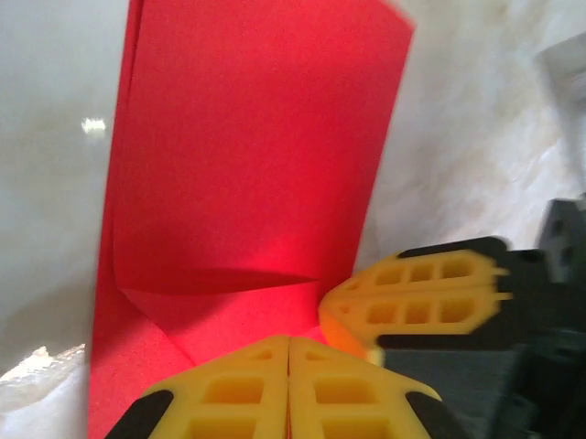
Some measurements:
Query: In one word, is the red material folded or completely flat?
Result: Folded
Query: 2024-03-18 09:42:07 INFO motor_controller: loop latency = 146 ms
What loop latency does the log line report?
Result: It reports 146 ms.
Query: What's the straight distance from pixel (510, 311) over to the sheet near (256, 165)?
Result: 81 millimetres
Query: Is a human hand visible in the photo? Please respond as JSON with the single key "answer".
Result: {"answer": "no"}
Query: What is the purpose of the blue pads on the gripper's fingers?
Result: The pads are yellow, not blue.
Query: Which is the more faraway one, pixel (312, 42) or pixel (29, 52)?
Result: pixel (312, 42)
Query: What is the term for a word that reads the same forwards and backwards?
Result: Such a word is called a palindrome.
Query: At what distance from the camera does the sheet near (256, 165) appear?
Result: 110 millimetres
